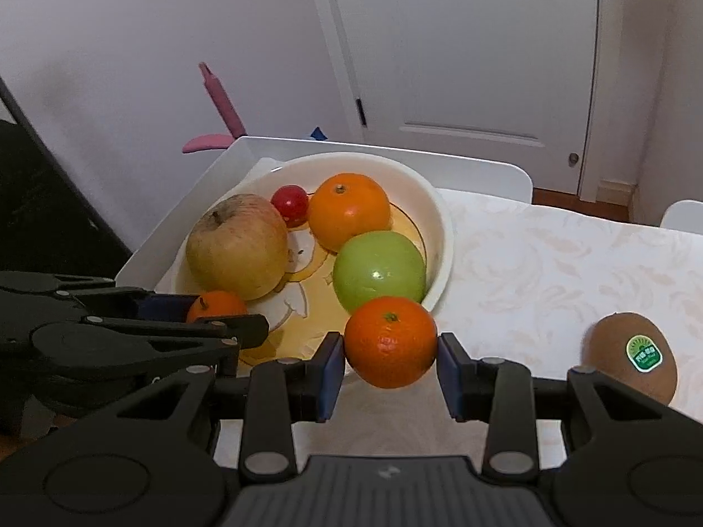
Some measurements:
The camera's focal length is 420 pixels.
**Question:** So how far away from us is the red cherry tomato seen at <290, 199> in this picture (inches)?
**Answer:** I'd say 12.3 in.

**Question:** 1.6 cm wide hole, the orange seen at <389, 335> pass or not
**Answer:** No.

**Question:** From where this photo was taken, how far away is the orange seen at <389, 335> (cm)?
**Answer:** It's 13.0 cm away.

